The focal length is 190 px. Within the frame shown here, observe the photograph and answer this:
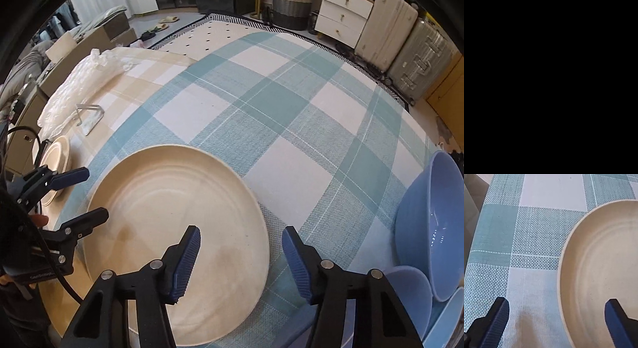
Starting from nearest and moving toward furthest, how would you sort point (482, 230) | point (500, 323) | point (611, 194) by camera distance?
1. point (500, 323)
2. point (482, 230)
3. point (611, 194)

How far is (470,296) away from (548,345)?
91 mm

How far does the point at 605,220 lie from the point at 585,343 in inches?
5.52

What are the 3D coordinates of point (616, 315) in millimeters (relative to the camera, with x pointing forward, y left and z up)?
(95, -36, -30)

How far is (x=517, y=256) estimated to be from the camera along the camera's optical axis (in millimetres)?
200

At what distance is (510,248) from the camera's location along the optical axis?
0.668 ft

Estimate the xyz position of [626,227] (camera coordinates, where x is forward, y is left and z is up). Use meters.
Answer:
(0.222, -0.098, 0.044)

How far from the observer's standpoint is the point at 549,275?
0.193m

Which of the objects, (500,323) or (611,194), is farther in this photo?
(611,194)

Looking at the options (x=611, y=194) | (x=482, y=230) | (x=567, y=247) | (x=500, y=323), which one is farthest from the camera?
(x=611, y=194)

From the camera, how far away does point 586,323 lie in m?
0.169

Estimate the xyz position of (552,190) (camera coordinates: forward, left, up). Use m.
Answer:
(0.253, -0.002, 0.103)

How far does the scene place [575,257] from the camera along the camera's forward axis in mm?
187

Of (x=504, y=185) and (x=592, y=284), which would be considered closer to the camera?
(x=592, y=284)

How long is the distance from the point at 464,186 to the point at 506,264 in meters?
0.344

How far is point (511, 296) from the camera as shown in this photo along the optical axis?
17.9cm

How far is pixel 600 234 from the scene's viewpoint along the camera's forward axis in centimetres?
21.0

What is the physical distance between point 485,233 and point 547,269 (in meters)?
0.088

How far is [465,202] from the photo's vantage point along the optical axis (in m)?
0.420

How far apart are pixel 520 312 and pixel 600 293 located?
3.31 inches

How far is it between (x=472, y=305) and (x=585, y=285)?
11.8 cm

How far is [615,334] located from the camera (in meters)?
0.095

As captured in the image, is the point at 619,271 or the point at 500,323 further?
the point at 619,271
